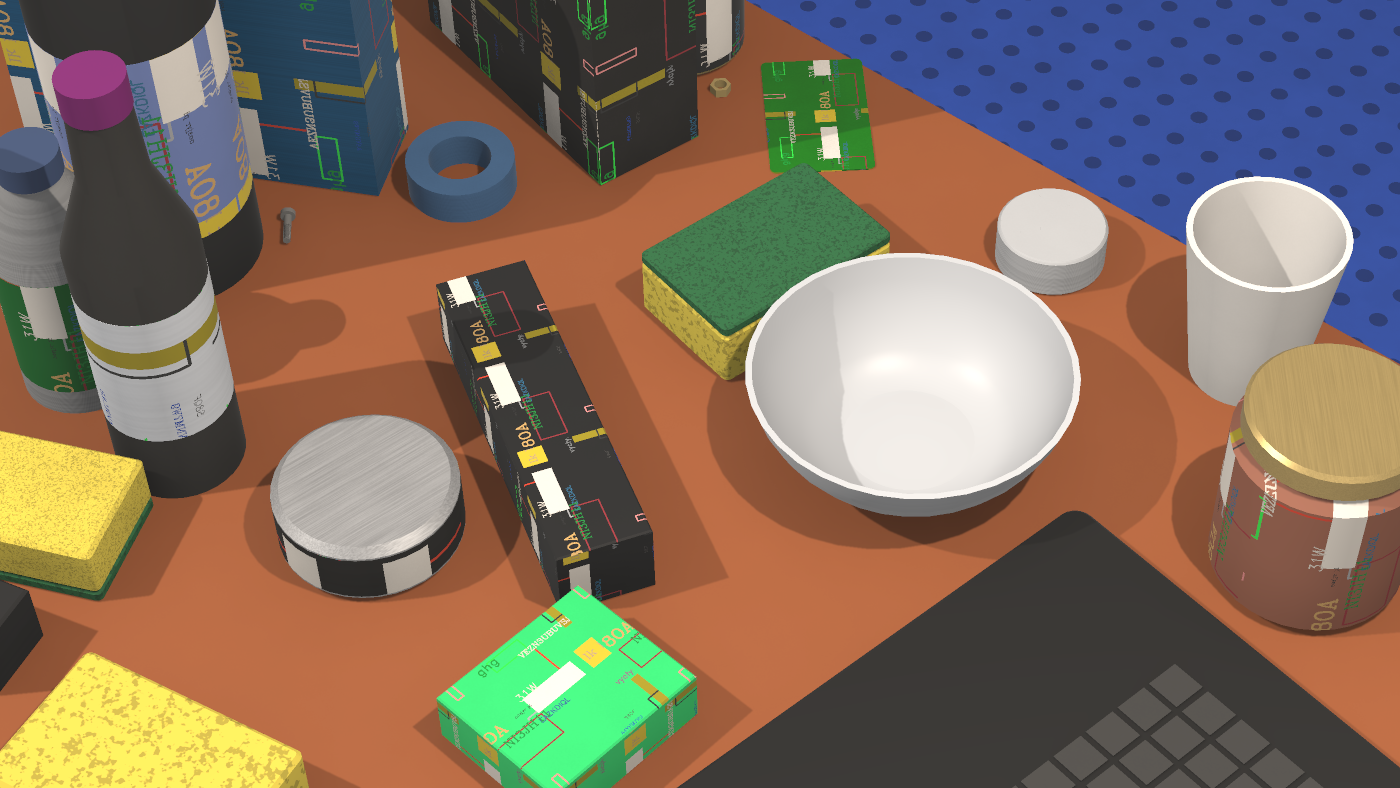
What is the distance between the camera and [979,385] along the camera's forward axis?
1.257 m

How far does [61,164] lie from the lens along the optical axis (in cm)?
118.7

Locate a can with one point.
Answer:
[368,505]

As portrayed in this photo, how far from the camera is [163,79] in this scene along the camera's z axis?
3.980 ft

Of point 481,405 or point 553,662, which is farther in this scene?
point 481,405

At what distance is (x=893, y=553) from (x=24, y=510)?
1.272 ft

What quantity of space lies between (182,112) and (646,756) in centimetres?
37.0

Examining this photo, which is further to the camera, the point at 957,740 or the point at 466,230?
the point at 466,230

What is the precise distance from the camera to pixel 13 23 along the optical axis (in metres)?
1.330

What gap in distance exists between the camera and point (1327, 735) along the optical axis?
1117 mm

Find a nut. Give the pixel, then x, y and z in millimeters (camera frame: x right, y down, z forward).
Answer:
[722, 90], at (12, -160, 1407)

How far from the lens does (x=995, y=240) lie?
133.5cm

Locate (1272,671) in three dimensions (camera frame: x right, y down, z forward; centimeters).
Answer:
(24.4, 11.8, 114.0)

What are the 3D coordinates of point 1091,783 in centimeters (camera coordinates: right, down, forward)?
(16.1, 16.1, 110.2)

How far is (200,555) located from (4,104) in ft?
1.115

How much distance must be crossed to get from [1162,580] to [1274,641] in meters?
0.055

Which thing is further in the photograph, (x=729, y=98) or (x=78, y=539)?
(x=729, y=98)

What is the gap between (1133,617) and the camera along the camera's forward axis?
116.0cm

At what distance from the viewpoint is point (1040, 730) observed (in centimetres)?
112.1
